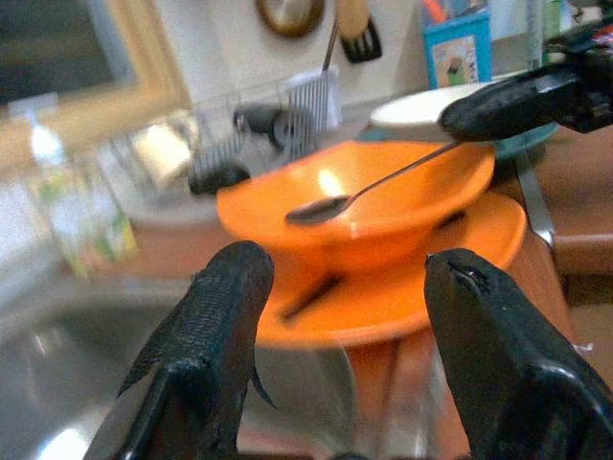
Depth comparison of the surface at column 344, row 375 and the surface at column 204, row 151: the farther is the surface at column 204, row 151.
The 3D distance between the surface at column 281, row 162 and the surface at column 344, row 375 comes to 0.361 m.
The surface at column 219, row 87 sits 0.851 m from the camera.
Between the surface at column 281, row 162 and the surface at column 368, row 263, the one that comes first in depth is the surface at column 368, row 263.
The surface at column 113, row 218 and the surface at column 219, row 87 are 0.520 m apart.
